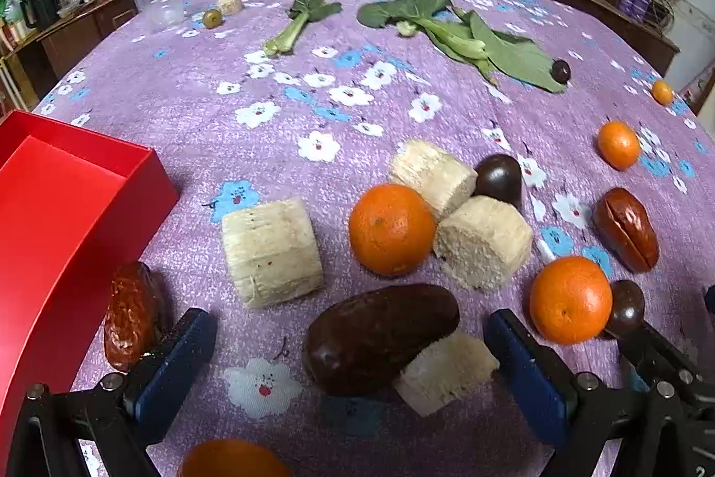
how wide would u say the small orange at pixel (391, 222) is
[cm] 3.1cm
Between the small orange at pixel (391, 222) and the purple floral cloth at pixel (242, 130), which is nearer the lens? the small orange
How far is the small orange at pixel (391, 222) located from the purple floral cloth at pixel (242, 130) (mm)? 114mm
